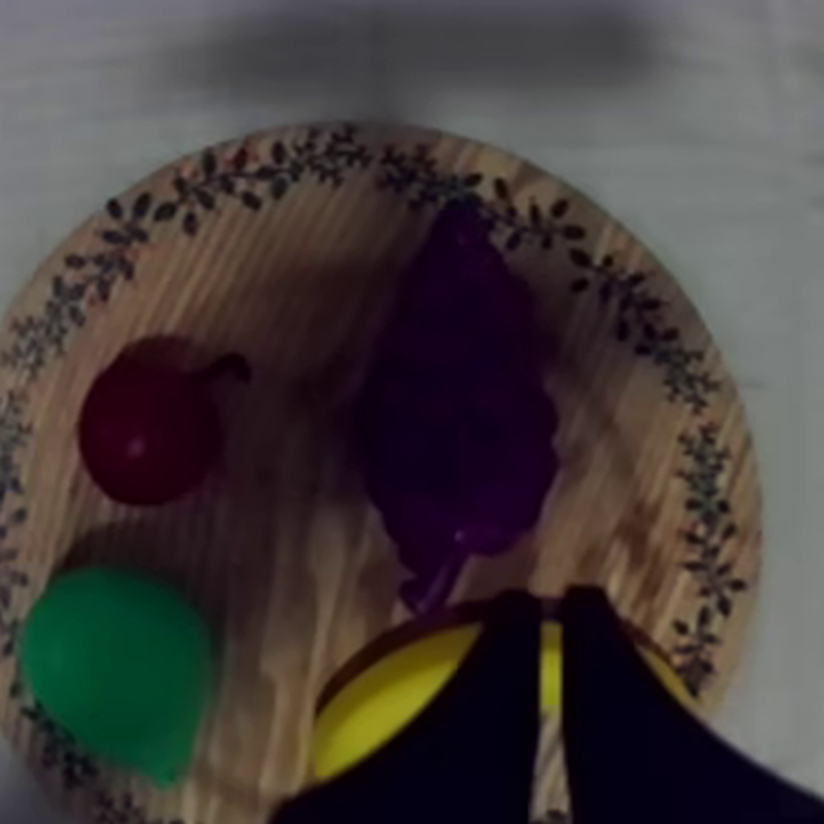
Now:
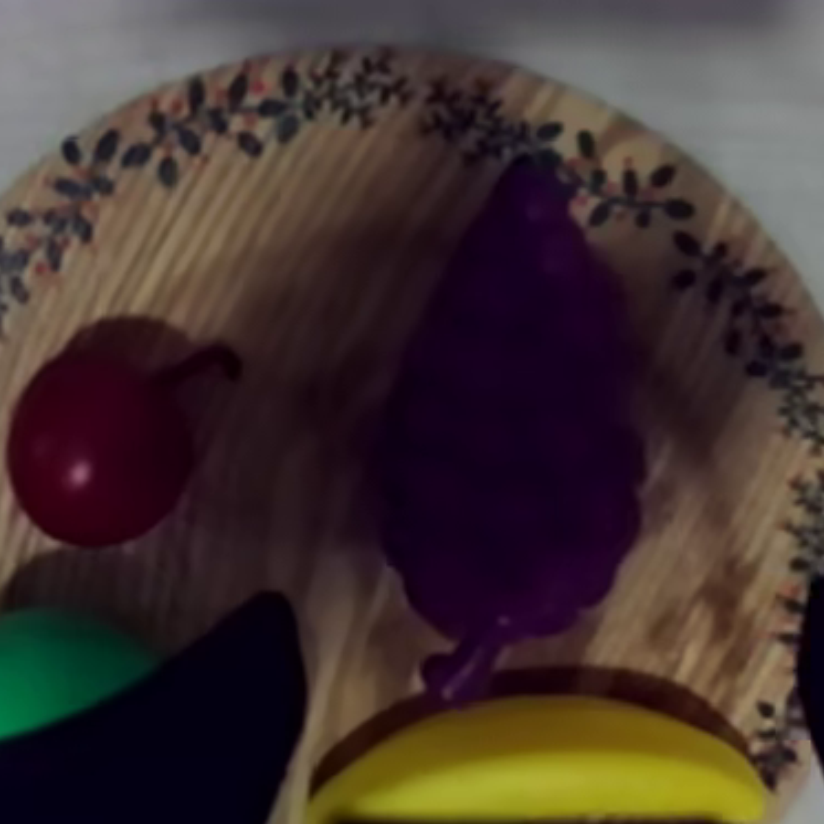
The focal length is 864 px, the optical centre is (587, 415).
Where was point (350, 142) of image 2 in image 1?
[326, 197]
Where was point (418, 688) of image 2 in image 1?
[398, 620]
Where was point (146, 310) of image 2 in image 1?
[176, 330]
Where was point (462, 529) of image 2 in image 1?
[424, 470]
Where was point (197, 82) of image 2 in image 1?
[209, 155]
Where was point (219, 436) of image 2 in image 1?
[235, 424]
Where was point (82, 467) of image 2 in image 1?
[138, 441]
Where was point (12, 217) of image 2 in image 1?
[69, 261]
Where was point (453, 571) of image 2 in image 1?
[419, 503]
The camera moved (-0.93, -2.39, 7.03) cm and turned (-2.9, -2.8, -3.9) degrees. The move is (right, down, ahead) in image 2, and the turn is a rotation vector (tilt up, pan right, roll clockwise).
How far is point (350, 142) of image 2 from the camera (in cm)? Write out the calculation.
In image 1: (326, 197)
Lens distortion: too large to triangulate
Depth by eye ≈ 20.0 cm
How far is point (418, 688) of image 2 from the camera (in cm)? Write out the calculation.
In image 1: (398, 620)
Lens distortion: too large to triangulate
Depth by eye ≈ 23.4 cm
